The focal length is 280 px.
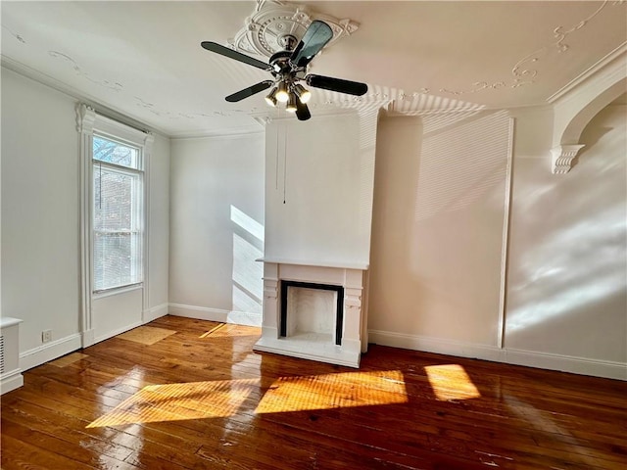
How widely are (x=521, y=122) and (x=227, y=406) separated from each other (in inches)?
153

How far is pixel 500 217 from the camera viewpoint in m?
3.00

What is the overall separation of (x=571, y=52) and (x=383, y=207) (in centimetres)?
194

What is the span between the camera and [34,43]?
2.07 meters

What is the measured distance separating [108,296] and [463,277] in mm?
4195

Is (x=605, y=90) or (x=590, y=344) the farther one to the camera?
(x=590, y=344)

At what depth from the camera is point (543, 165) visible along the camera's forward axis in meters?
2.87

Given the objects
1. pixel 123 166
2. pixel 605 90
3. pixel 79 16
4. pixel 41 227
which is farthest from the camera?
pixel 123 166

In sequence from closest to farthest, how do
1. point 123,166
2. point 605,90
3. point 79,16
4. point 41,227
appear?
point 79,16 → point 605,90 → point 41,227 → point 123,166

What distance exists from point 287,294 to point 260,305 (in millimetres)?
749

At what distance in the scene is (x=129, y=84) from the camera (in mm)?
2648

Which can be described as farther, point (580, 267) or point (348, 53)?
point (580, 267)

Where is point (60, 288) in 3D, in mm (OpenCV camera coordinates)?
(-2599, 548, 2834)

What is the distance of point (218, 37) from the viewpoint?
1919 millimetres

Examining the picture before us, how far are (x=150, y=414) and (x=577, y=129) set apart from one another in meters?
4.41

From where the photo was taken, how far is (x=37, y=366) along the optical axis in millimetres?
2645

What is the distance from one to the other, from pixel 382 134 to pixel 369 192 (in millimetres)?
783

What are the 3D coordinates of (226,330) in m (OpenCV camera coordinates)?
(-1.17, 1.29, 3.72)

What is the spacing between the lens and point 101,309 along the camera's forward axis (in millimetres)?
3268

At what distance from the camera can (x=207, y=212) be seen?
404 cm

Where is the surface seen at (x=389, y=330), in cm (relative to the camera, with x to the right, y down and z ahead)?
(93, 116, 337)

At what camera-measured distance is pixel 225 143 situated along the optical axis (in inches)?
154

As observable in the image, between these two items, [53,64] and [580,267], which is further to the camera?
[580,267]
